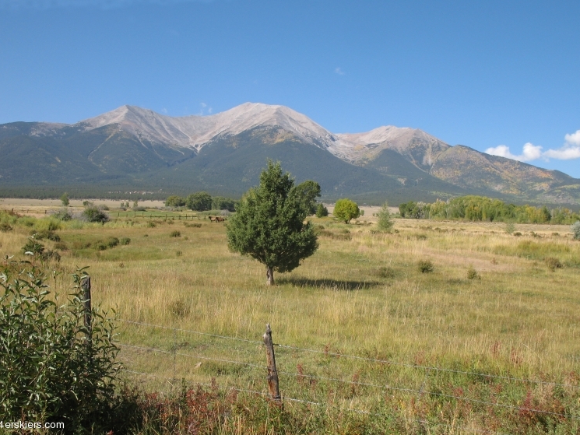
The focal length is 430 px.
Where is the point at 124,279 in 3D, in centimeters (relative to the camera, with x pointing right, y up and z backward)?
(-602, -227, -1567)

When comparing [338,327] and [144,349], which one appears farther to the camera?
[338,327]

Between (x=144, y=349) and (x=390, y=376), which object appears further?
(x=144, y=349)

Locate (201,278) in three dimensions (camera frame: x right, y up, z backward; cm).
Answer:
(-353, -245, -1715)

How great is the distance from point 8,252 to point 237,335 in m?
17.4

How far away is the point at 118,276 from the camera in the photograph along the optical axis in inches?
651

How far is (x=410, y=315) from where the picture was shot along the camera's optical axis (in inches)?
493

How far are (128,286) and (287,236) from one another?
5.87m

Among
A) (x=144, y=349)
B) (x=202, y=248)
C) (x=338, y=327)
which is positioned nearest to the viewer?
(x=144, y=349)

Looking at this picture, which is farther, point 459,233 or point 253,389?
point 459,233

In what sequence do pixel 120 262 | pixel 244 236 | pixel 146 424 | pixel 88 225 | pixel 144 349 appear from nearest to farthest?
pixel 146 424
pixel 144 349
pixel 244 236
pixel 120 262
pixel 88 225

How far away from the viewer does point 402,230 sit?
173 feet

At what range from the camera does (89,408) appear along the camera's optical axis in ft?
14.7

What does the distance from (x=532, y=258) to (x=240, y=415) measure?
31.1m

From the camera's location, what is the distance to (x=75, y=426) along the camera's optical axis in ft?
14.5

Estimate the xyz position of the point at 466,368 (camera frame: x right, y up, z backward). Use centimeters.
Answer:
(308, -264, -751)

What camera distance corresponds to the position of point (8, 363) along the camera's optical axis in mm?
4018

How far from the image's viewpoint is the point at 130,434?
16.1 ft

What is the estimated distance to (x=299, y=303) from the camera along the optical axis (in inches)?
523

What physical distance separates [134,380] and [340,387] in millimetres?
3167

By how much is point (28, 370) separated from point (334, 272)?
17886 mm

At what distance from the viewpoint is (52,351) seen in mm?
4185

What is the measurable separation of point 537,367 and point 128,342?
25.5 ft
